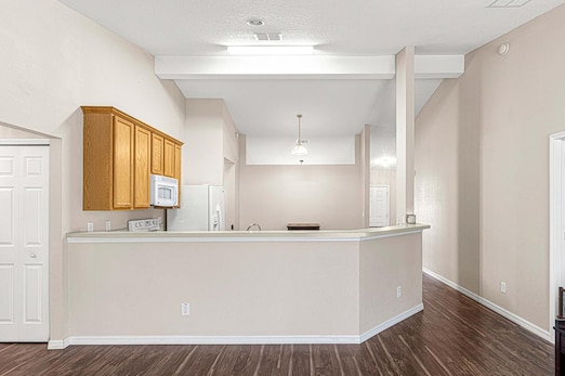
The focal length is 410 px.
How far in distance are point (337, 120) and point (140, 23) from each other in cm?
488

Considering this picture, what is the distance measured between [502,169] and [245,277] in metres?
3.26

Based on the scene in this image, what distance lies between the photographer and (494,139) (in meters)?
4.90

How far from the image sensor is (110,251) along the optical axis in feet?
12.9

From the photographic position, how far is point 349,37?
4.76 m

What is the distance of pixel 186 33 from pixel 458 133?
3995mm

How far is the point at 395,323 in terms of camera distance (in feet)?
14.4

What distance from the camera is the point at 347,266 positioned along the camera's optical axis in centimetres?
384

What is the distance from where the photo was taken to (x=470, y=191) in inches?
219

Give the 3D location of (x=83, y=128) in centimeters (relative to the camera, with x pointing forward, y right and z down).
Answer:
(416, -197, -59)

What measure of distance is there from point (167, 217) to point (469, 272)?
4.48 metres

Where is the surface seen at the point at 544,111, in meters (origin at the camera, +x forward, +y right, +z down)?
(3.96, 2.62, -0.77)

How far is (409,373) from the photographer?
3142 millimetres

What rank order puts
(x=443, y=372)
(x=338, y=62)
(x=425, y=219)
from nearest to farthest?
(x=443, y=372)
(x=338, y=62)
(x=425, y=219)

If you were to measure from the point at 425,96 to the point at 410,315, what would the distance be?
4.06 meters

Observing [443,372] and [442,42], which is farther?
[442,42]

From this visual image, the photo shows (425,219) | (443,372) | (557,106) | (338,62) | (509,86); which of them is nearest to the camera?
(443,372)

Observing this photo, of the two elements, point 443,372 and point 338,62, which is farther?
point 338,62

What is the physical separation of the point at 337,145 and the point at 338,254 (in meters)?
6.50

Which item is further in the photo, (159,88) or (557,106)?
(159,88)

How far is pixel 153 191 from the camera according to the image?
4949 mm

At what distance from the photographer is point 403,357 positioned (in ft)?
11.4

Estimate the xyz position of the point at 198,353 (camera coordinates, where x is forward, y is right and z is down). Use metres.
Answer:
(3.64, -0.74, 1.48)
